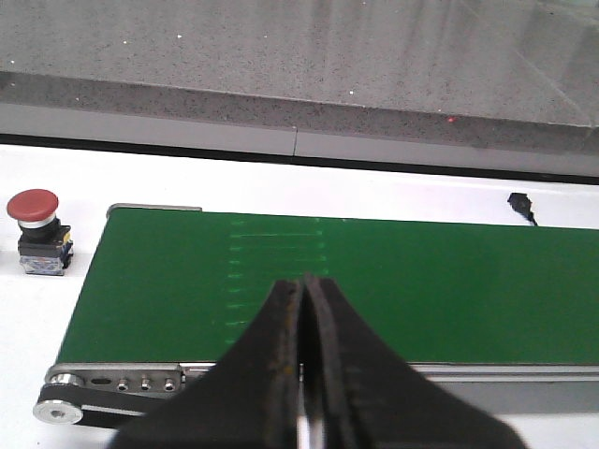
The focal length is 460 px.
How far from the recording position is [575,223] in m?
0.599

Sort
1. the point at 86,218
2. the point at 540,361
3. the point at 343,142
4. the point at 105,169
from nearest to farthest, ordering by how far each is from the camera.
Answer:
1. the point at 540,361
2. the point at 86,218
3. the point at 105,169
4. the point at 343,142

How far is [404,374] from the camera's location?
7.0cm

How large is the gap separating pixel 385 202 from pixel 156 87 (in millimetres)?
305

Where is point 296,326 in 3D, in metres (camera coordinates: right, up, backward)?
(-0.001, -0.023, -0.087)

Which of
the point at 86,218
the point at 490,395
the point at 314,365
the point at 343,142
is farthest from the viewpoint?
the point at 343,142

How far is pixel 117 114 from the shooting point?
0.558m

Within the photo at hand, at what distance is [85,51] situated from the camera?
0.571 m

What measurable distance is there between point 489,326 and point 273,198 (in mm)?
286

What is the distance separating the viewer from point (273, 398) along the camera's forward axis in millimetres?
62

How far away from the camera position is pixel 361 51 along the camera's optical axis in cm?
70.1

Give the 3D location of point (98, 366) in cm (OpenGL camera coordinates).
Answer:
(-12.5, -10.0, -28.9)

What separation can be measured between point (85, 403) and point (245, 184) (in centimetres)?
33.3

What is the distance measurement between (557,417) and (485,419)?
40.7 cm

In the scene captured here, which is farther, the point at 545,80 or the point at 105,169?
the point at 545,80

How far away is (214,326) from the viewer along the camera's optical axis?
32.4cm

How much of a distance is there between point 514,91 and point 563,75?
0.142 m

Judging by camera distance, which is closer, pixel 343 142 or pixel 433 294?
pixel 433 294

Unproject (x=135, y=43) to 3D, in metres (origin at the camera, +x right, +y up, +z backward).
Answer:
(-0.217, 0.213, -0.610)

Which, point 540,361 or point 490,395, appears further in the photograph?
point 490,395

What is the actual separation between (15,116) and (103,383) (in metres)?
0.402

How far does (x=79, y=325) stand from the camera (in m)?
0.312

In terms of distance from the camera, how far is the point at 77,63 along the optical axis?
1.792 feet
